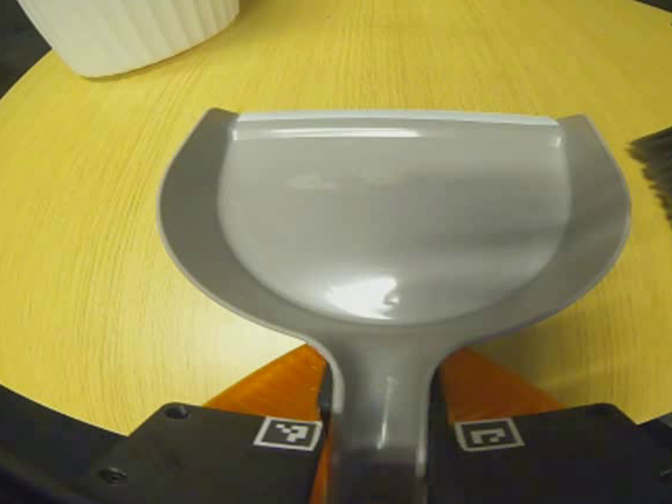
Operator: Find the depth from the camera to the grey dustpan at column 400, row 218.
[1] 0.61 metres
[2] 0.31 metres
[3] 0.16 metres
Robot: 3
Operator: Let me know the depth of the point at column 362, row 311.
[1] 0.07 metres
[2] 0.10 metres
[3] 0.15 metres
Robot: 3
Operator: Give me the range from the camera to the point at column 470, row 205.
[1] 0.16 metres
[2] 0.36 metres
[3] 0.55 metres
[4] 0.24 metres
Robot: 1
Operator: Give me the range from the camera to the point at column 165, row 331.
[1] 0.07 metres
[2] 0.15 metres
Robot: 2
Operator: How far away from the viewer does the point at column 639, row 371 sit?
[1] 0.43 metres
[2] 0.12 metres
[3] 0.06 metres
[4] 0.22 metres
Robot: 2
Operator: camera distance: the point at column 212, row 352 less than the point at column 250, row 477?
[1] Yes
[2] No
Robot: 2
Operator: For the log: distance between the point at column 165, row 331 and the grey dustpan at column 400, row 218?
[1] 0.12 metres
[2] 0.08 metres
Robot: 1
